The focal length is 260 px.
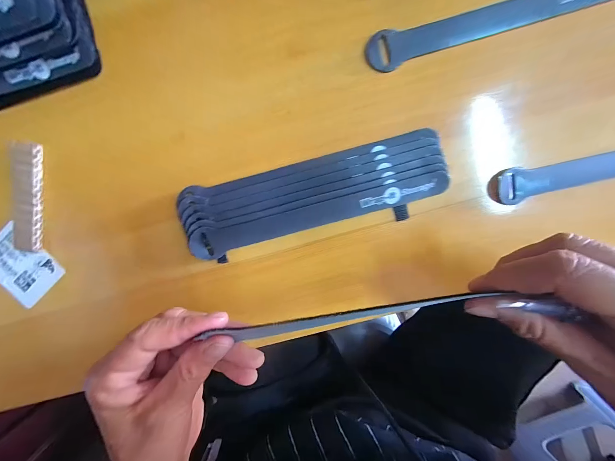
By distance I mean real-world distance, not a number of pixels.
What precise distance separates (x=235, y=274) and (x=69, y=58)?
0.193m

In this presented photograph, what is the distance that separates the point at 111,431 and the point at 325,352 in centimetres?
26.4

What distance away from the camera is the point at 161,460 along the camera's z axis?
149 millimetres

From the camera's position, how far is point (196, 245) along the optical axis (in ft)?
0.662

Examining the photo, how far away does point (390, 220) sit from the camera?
8.03 inches

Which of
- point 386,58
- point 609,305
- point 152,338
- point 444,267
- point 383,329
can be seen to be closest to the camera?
point 609,305

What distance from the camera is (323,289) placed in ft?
0.690

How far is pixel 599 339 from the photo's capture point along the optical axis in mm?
119

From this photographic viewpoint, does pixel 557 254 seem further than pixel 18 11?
No

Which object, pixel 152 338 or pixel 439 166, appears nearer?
pixel 152 338

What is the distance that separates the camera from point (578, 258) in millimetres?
118

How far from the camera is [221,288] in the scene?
21.4 centimetres

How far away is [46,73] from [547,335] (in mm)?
356

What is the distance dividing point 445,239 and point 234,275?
6.78 inches

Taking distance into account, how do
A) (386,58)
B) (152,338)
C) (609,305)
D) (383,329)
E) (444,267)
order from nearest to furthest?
(609,305) < (152,338) < (386,58) < (444,267) < (383,329)

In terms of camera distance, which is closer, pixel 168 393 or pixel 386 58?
pixel 168 393

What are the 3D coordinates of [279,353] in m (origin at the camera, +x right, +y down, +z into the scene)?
(-0.038, 0.165, 0.349)

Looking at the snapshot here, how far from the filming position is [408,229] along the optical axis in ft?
0.672

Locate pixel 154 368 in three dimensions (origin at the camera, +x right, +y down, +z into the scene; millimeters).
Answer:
(-96, 87, 164)

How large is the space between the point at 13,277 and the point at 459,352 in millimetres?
468

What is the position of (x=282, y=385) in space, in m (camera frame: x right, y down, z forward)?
(-0.033, 0.200, 0.337)

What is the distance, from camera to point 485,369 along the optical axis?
307 millimetres

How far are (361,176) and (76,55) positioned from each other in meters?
0.219
